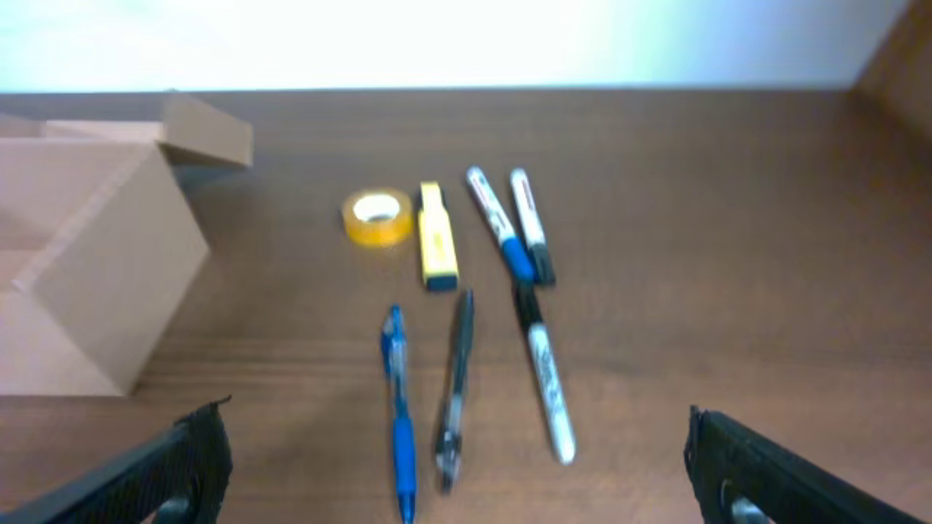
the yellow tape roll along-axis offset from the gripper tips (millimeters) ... 309
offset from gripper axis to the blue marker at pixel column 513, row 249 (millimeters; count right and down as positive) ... 38, 74
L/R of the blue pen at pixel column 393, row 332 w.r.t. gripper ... left
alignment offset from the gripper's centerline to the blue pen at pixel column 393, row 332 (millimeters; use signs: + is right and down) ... -47, 105
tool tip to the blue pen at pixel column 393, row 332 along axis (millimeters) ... 197
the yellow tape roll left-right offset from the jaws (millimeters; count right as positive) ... -74
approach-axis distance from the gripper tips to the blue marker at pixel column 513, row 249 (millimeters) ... 266
